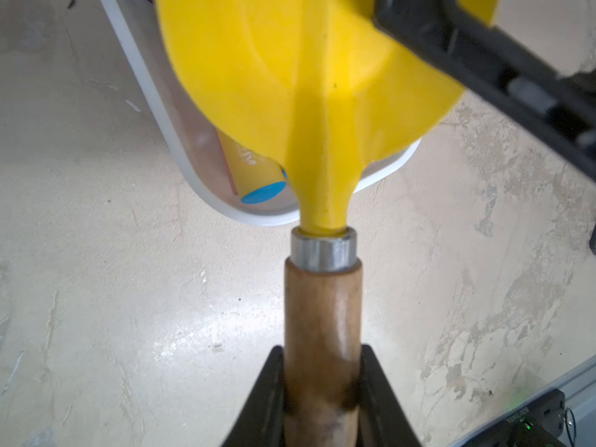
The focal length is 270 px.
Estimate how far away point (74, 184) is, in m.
0.165
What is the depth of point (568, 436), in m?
0.423
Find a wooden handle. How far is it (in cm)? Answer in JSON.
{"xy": [323, 297], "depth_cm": 6.4}
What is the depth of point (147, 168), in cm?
18.0
